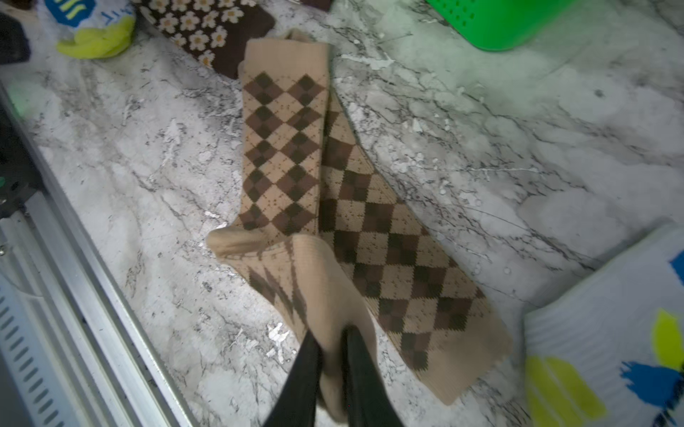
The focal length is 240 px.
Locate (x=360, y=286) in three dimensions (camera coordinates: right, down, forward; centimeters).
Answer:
(2.3, 6.0, 19.4)

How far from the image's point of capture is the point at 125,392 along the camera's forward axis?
215 millimetres

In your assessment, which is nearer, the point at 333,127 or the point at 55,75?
the point at 333,127

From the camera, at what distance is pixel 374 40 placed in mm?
228

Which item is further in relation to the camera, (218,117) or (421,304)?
(218,117)

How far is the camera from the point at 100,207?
24.1 centimetres

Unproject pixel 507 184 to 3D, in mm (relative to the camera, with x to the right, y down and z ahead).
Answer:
(146, -17, 200)

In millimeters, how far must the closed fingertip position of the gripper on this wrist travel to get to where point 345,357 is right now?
15

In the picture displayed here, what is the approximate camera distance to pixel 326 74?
21.8 cm

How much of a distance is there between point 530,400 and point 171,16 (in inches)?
17.71

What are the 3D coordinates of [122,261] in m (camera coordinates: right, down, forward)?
(-0.203, 0.049, 0.231)

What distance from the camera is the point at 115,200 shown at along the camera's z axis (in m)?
0.240

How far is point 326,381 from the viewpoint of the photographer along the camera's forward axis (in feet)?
0.265

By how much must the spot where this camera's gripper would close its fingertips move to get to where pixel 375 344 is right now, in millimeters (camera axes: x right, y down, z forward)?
(17, 3, 5)

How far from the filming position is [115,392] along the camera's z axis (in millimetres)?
216

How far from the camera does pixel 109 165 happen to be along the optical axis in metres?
0.245

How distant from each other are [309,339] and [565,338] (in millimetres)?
198

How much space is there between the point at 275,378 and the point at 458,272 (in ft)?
0.562

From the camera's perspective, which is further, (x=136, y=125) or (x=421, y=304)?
(x=136, y=125)

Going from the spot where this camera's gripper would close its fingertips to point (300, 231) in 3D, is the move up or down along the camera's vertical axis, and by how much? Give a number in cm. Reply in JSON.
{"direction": "up", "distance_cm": 3.2}

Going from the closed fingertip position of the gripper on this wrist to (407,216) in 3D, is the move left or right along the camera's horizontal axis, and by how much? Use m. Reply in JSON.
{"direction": "right", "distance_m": 0.061}

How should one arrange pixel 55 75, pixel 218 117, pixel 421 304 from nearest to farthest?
pixel 421 304 < pixel 218 117 < pixel 55 75

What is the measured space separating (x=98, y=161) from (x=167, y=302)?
0.157m

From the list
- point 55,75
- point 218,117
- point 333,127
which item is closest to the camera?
point 333,127

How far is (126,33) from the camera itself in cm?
24.5

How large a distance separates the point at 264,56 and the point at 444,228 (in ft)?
0.713

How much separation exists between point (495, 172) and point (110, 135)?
1.231ft
